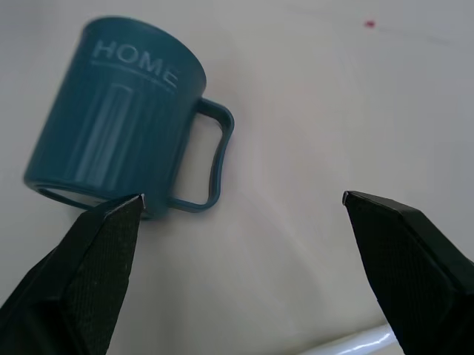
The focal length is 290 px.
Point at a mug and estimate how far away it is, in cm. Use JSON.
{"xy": [114, 138], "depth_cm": 11.8}
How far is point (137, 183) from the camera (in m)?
0.123
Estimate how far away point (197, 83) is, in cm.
15.0
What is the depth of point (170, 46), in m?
0.133
